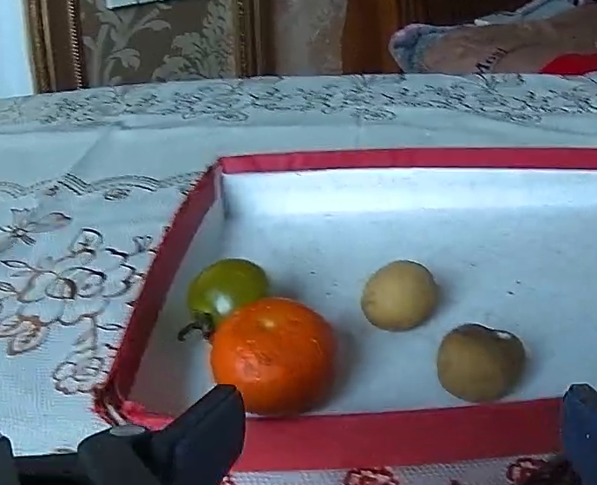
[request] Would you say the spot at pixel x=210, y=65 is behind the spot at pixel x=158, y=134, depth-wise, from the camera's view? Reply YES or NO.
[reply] YES.
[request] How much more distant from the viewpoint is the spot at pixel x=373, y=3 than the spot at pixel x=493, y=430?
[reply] 99.2 centimetres.
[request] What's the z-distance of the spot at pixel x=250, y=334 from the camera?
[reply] 21.4 centimetres.
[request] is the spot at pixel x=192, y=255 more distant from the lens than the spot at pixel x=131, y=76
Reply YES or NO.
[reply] NO.
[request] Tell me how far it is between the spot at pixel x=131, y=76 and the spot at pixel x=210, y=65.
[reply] 14.6 centimetres.
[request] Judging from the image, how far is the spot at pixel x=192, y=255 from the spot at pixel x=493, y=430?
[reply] 16.3 centimetres.
